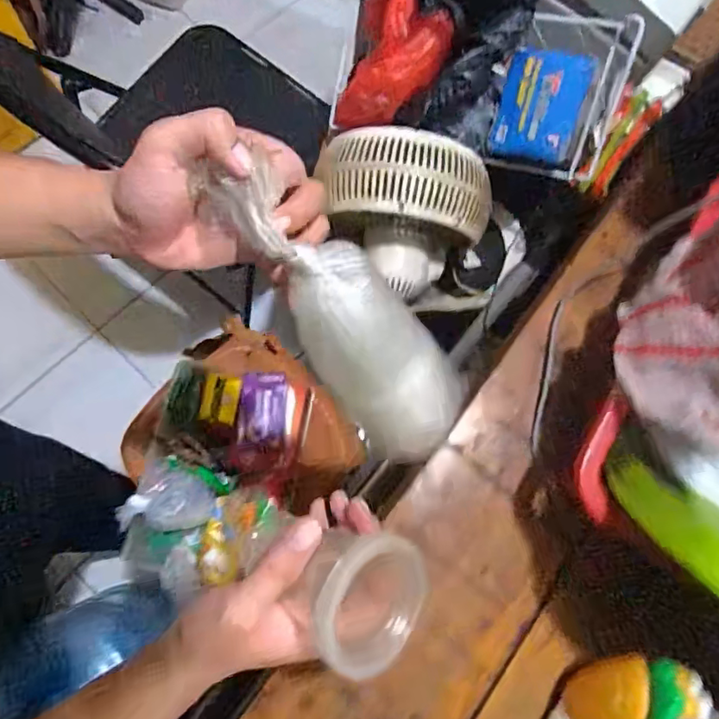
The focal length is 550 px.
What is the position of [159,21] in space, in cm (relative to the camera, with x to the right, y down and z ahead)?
(-61.3, -103.6, 168.3)

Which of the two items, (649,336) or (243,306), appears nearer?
(649,336)

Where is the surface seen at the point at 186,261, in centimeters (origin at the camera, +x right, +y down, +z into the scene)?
(-11.1, -6.3, 35.0)

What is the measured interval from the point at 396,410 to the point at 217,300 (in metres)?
1.117

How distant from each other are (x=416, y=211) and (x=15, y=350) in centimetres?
120.1

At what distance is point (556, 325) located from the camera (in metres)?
0.493

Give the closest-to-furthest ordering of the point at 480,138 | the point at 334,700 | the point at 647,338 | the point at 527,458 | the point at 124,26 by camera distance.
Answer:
the point at 647,338 < the point at 334,700 < the point at 527,458 < the point at 480,138 < the point at 124,26

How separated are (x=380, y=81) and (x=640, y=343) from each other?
0.430 meters

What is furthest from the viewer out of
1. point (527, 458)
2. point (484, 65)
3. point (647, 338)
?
point (484, 65)

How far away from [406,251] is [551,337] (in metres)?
0.280

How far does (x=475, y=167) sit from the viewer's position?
0.667 m

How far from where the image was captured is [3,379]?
1.372m

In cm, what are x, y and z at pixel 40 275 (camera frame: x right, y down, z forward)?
(-81.1, -21.3, 139.7)

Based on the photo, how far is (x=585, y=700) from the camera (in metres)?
0.391

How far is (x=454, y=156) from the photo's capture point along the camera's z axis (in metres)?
0.653

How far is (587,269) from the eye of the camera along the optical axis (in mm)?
520

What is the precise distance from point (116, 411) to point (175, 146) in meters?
1.253

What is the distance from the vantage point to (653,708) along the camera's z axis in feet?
1.134

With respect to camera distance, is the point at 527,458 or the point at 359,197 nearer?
the point at 527,458

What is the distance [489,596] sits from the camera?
440mm

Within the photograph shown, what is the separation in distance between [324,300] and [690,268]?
27.5 cm

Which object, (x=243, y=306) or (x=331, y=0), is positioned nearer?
(x=243, y=306)

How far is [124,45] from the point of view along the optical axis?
1724 mm
